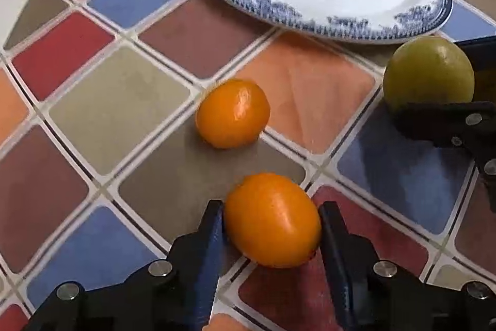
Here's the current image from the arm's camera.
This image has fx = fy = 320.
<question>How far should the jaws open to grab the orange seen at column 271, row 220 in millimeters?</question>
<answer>36 mm.</answer>
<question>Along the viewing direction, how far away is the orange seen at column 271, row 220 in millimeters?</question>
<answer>100 mm.</answer>
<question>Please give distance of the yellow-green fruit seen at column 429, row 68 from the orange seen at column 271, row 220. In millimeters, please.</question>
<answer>98 mm.</answer>
